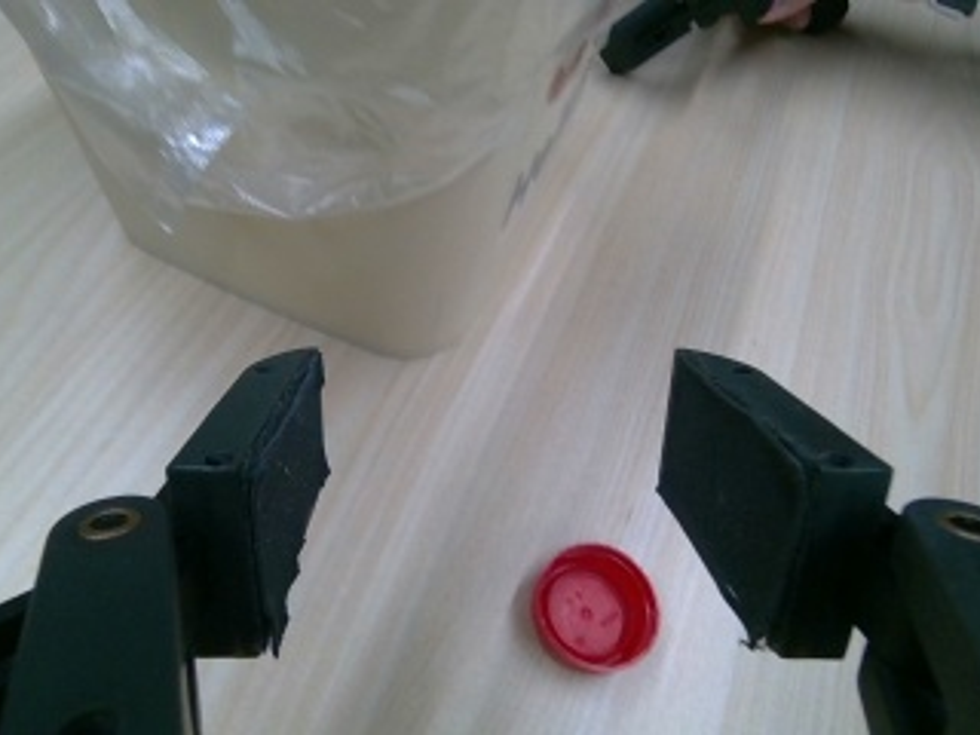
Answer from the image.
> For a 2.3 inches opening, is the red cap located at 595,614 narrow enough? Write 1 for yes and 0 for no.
1
